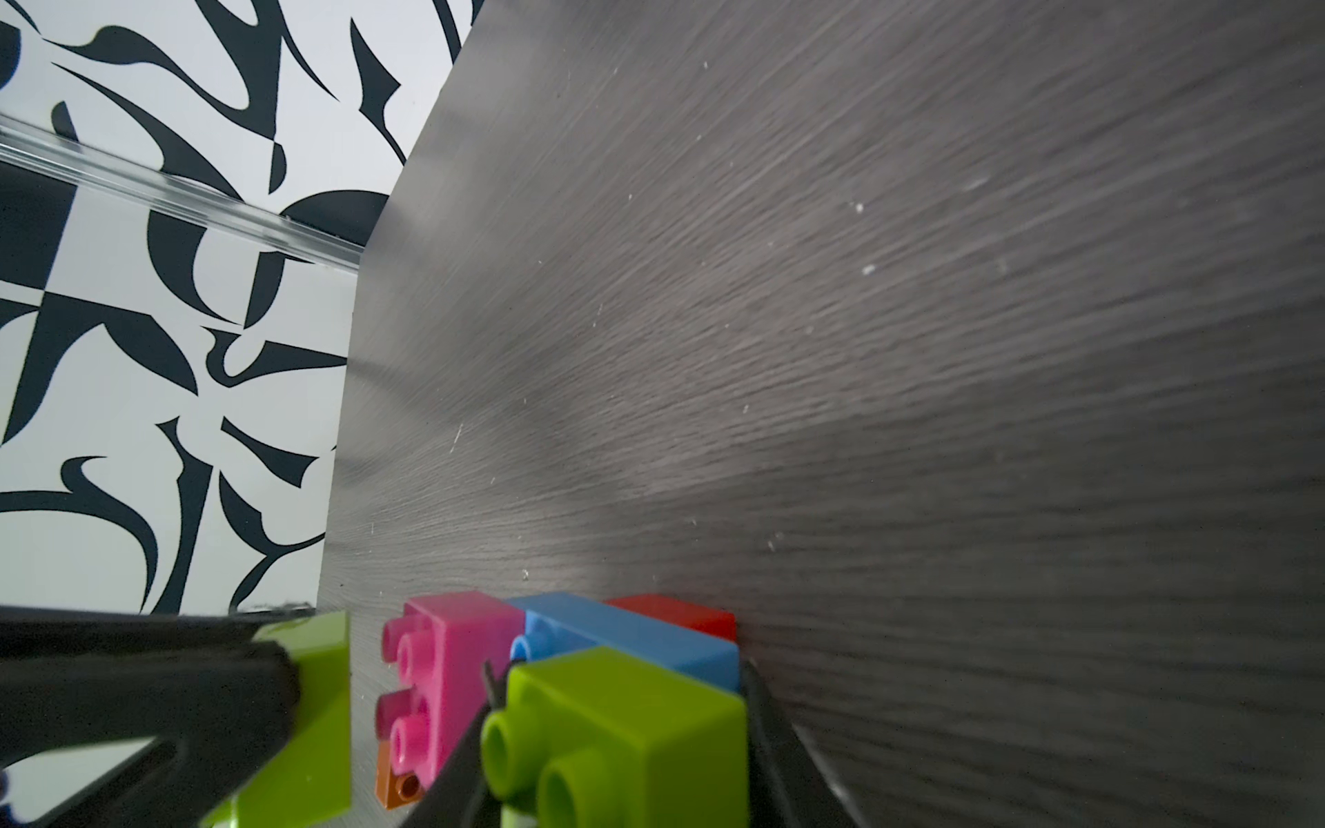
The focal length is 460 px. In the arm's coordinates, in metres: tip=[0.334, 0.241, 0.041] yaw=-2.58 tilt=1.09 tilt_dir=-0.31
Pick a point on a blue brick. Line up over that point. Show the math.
Blue brick: pixel (706, 653)
Spot straight below the gripper: (732, 665)
Gap right in the picture ≈ 0.019 m (measured in the arm's xy plane; from this camera angle, the point appears left of the landing spot)
Gap up in the picture ≈ 0.008 m
Picture right, in the arm's axes = (cos(yaw), sin(yaw)) = (cos(-2.58), sin(-2.58)) = (-0.846, -0.533)
Picture up, in the arm's axes = (-sin(yaw), cos(yaw)) = (0.533, -0.846)
Move = gap right × picture right + gap up × picture up = 0.019 × (-0.846, -0.533) + 0.008 × (0.533, -0.846) = (-0.012, -0.017) m
Target = tip + move = (0.334, 0.241) + (-0.012, -0.017) = (0.322, 0.224) m
Distance to move = √((-0.012)² + (-0.017)²) = 0.021 m
Lined up before moving (within 0.02 m)? 0.021 ≥ 0.02, so no
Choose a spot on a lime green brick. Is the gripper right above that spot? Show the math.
Lime green brick: pixel (297, 791)
Spot straight below the gripper: (732, 665)
Gap right in the picture ≈ -0.037 m
Gap up in the picture ≈ -0.017 m
Picture right, in the arm's axes = (cos(yaw), sin(yaw)) = (cos(-2.58), sin(-2.58)) = (-0.846, -0.533)
Picture up, in the arm's axes = (-sin(yaw), cos(yaw)) = (0.533, -0.846)
Move = gap right × picture right + gap up × picture up = -0.037 × (-0.846, -0.533) + (-0.017) × (0.533, -0.846) = (0.022, 0.034) m
Target = tip + move = (0.334, 0.241) + (0.022, 0.034) = (0.356, 0.275) m
Distance to move = √(0.022² + 0.034²) = 0.040 m
Lined up (within 0.02 m)? 0.040 ≥ 0.02, so no
